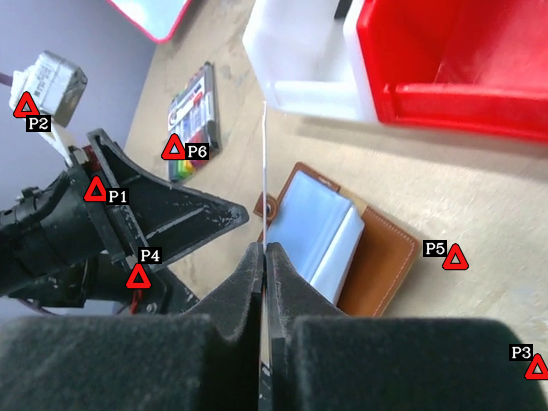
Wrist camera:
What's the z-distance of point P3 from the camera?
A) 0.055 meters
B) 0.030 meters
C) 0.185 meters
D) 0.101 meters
C
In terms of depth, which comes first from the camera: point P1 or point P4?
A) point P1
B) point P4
A
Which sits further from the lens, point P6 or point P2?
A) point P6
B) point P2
A
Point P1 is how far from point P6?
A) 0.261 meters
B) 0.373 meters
A
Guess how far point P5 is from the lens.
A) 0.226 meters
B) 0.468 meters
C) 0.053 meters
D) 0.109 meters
A
